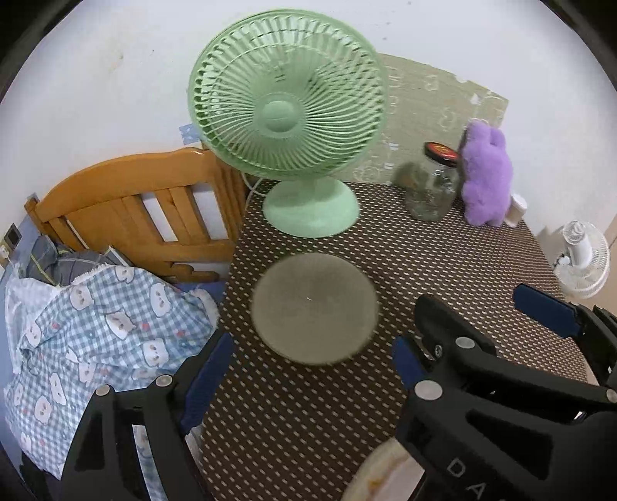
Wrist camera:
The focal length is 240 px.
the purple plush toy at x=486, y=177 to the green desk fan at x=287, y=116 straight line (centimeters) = 40.2
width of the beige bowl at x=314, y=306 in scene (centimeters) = 12.6
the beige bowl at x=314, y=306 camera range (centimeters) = 23.8
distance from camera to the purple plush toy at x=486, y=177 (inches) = 13.6
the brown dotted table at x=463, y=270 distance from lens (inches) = 13.4
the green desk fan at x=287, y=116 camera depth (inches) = 7.3
